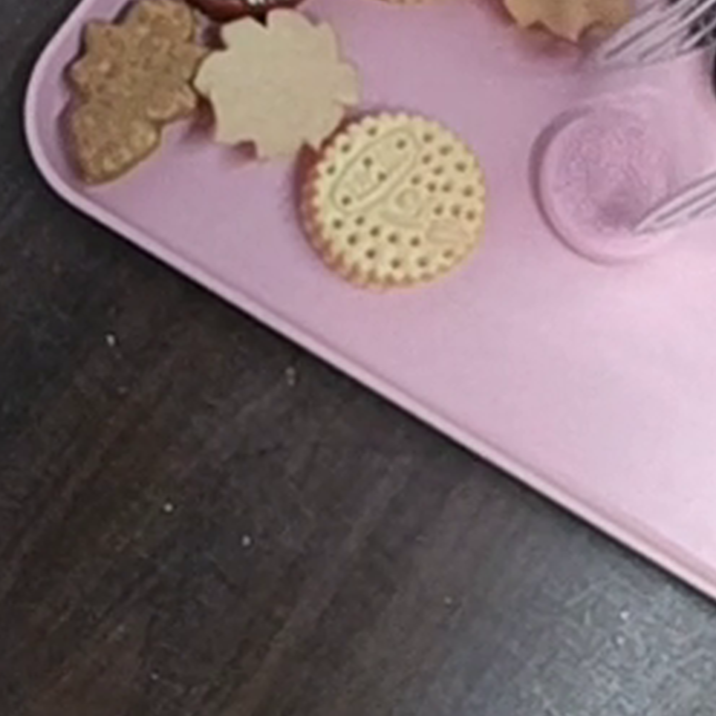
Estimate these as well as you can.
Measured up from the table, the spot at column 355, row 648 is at 0.0in.
